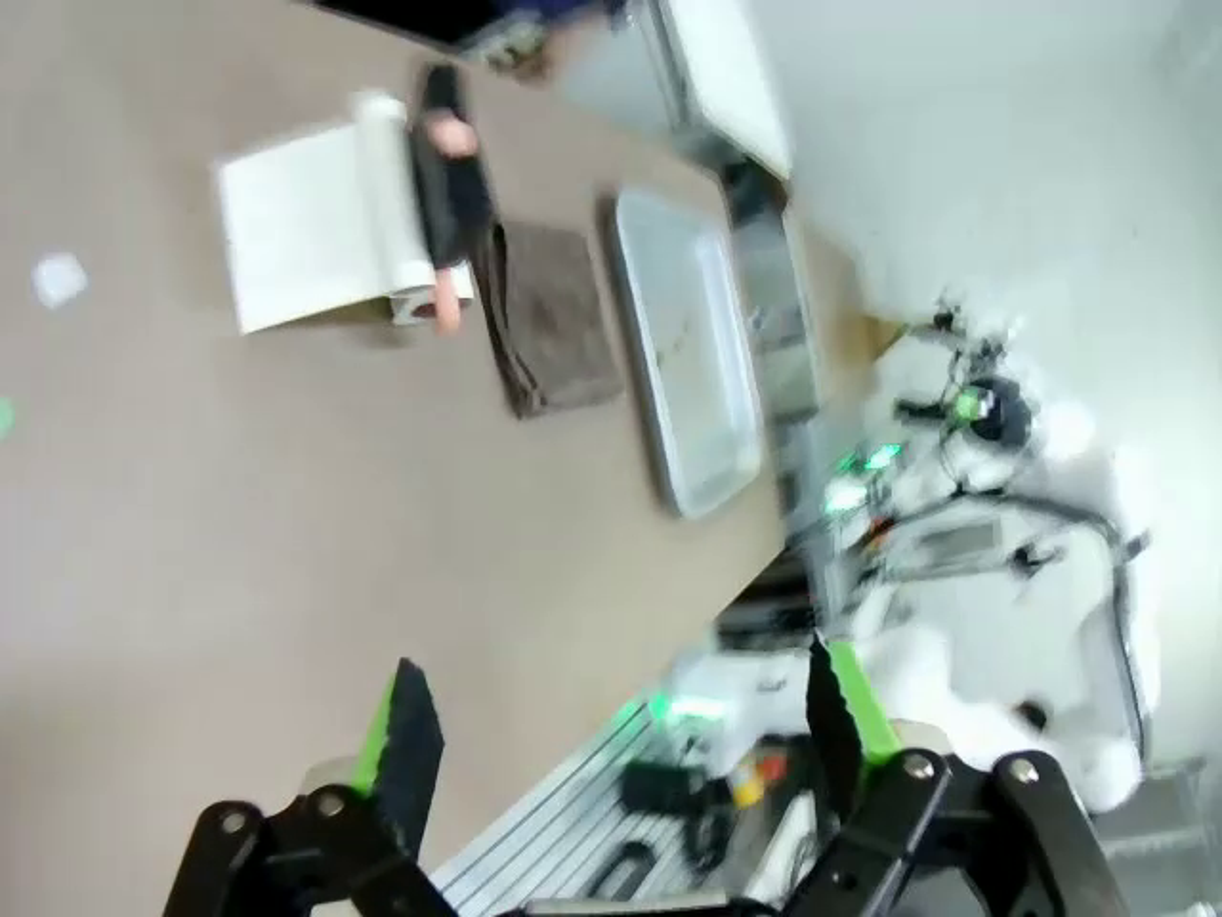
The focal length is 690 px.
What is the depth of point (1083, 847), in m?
0.071
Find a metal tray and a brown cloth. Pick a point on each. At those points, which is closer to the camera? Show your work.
Metal tray: at (680, 291), depth ≈ 84.3 cm
Brown cloth: at (531, 268), depth ≈ 56.0 cm
Comparison: 56.0 < 84.3
Answer: brown cloth
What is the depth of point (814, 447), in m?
2.109
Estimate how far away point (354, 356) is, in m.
0.398
